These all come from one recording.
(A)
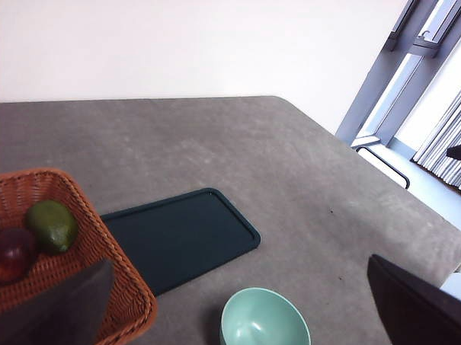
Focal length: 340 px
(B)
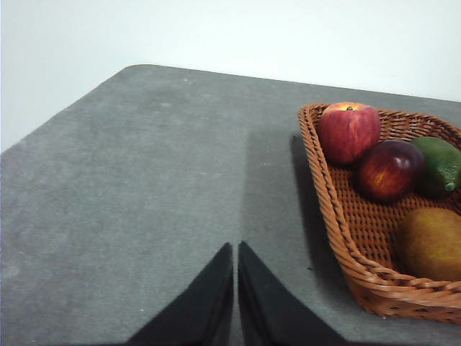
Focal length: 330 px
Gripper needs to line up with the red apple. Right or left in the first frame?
left

